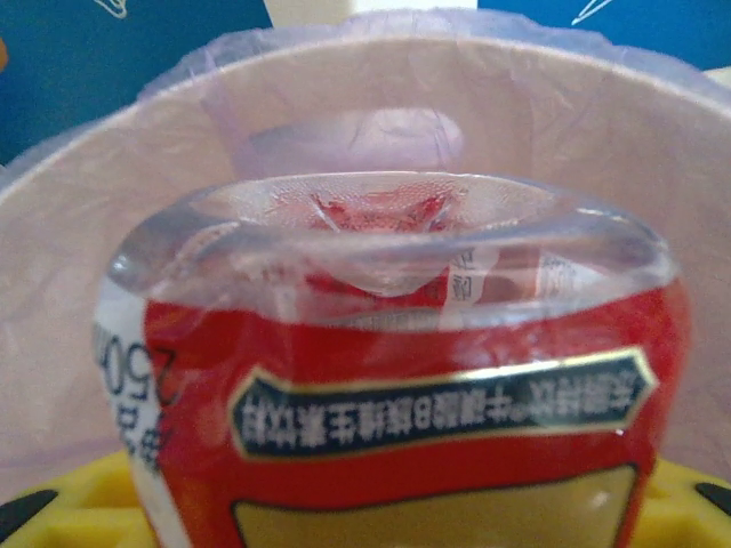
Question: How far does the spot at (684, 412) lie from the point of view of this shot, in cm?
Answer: 16.5 cm

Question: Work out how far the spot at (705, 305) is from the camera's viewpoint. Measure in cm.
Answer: 13.2 cm

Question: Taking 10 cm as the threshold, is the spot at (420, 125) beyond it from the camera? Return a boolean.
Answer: True

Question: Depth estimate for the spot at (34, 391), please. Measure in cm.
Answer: 15.9 cm

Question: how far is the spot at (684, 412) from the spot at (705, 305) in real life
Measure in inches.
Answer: 2.2 in

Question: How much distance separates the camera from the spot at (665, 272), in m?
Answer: 0.138 m

